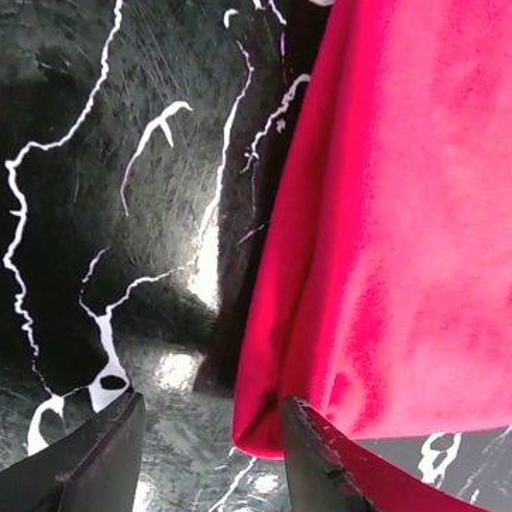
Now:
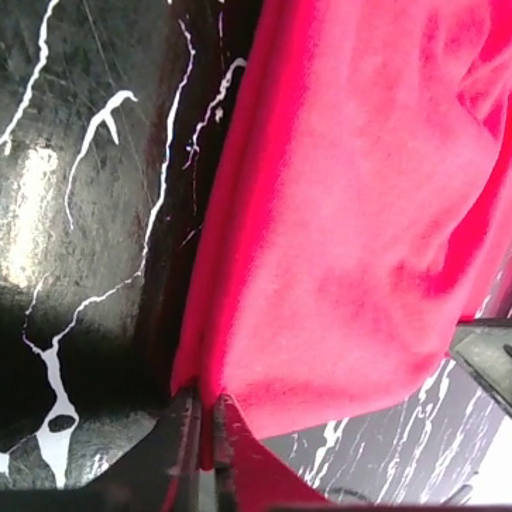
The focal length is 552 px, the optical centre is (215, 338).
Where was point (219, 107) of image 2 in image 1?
[281, 119]
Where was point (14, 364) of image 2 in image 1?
[71, 322]
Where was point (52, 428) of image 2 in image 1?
[104, 385]
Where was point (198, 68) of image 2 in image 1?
[257, 83]
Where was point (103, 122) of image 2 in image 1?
[159, 127]
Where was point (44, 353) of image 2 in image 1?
[98, 318]
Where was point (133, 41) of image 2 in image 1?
[189, 59]
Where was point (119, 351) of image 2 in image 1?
[171, 330]
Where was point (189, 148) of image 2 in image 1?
[247, 155]
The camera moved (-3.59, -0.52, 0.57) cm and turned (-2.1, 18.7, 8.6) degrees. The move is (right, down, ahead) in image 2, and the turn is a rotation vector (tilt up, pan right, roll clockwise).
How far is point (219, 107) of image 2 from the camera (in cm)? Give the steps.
Same point in image 1: (281, 119)
Lens distortion: small
Corrected for the turn = (281, 119) rotated by (2.1, -18.7, -8.6) degrees = (62, 96)
Disparity in x = 62 - 219 = -157 px
Pixels from centre = 62 - 215 = -153 px
Depth = (focal length * move right - pixels from centre * move ahead) / disparity = (552 * (-3.59) - (-153) * 0.57) / (-157) = (-1981.68 - (-87.21)) / (-157) = -1894.47 / (-157) = 12.1 cm
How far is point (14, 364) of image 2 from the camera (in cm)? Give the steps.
Same point in image 1: (71, 322)
Lens distortion: small
Corrected for the turn = (71, 322) rotated by (2.1, -18.7, -8.6) degrees = (-150, 338)
Disparity in x = -150 - 14 = -164 px
Pixels from centre = -150 - 215 = -365 px
Depth = (focal length * move right - pixels from centre * move ahead) / disparity = (552 * (-3.59) - (-365) * 0.57) / (-164) = (-1981.68 - (-208.05)) / (-164) = -1773.63 / (-164) = 10.8 cm
